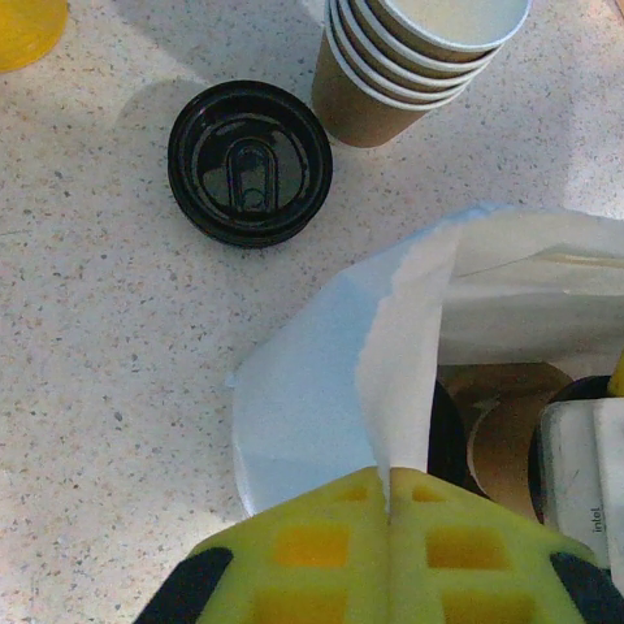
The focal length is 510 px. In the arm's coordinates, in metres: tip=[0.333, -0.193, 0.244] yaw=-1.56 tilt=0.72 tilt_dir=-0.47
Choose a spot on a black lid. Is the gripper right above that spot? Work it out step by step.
Black lid: pixel (250, 161)
Going straight down, the gripper lands at: (247, 422)
Gap right in the picture ≈ -0.009 m
Gap up in the picture ≈ 0.152 m
Picture right, in the arm's axes = (cos(yaw), sin(yaw)) = (cos(-1.56), sin(-1.56)) = (0.011, -1.000)
Picture up, in the arm's axes = (-sin(yaw), cos(yaw)) = (1.000, 0.011)
Move = gap right × picture right + gap up × picture up = -0.009 × (0.011, -1.000) + 0.152 × (1.000, 0.011) = (0.152, 0.011) m
Target = tip + move = (0.333, -0.193) + (0.152, 0.011) = (0.485, -0.182) m
Length of the move = √(0.152² + 0.011²) = 0.152 m
Lined up (within 0.02 m)? 0.152 ≥ 0.02, so no
